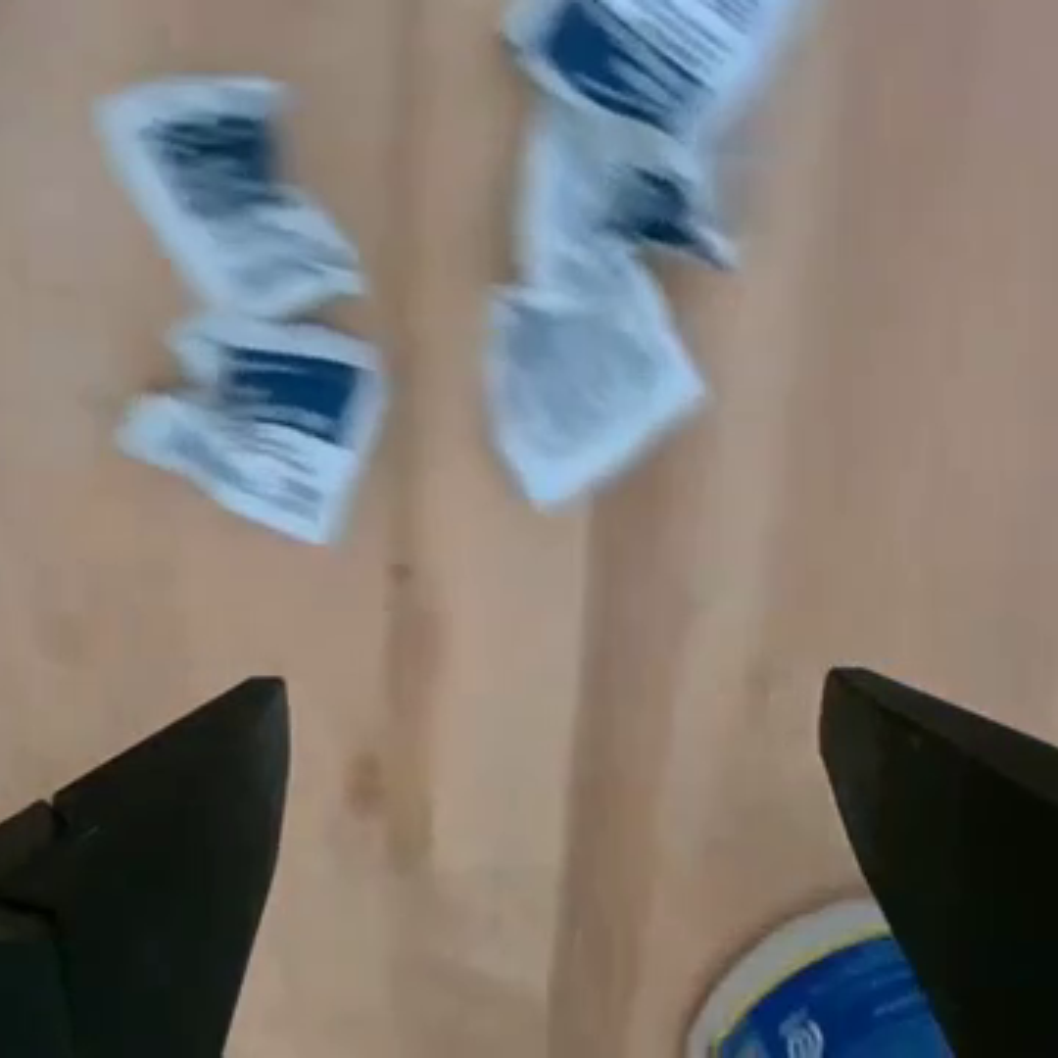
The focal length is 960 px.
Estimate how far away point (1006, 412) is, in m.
0.23
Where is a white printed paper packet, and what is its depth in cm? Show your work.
Location: (592, 377)
Endpoints: (491, 417), (674, 329)
Span in pixels = sqrt((674 - 491)^2 + (417 - 329)^2) = 203 px
True span ≈ 4.4 cm
Depth = focal length * true span / span in pixels = 960 * 4.4 / 203 = 20.8 cm
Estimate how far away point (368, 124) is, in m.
0.18
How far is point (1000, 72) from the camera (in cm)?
19.7
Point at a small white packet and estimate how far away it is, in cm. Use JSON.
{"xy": [265, 260], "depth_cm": 18.8}
